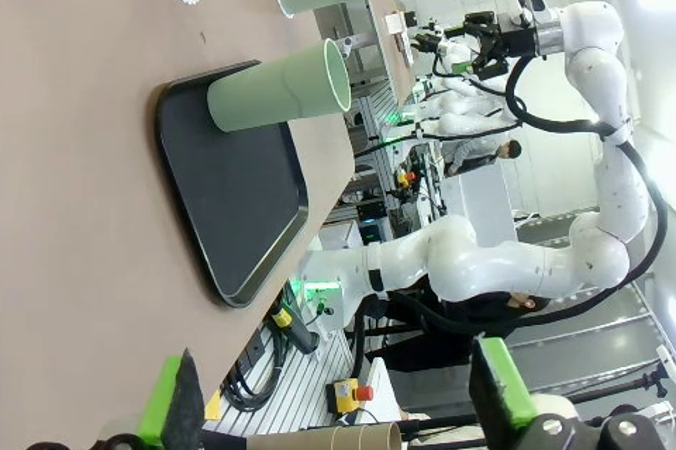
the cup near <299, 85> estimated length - 17.1 cm.
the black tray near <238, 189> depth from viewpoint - 63.2 cm.
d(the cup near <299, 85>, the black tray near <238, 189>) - 16.2 cm.
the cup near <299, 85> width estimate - 6.8 cm.
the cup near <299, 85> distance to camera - 55.2 cm.
